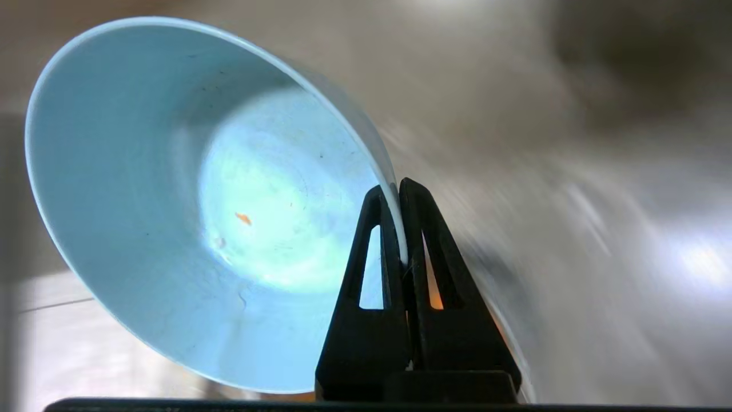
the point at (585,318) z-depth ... 46.4cm
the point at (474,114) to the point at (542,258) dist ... 23.9cm
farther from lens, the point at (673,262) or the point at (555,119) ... The point at (555,119)
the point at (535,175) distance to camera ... 52.2cm
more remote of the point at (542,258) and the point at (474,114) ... The point at (474,114)
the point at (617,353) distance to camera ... 44.3cm
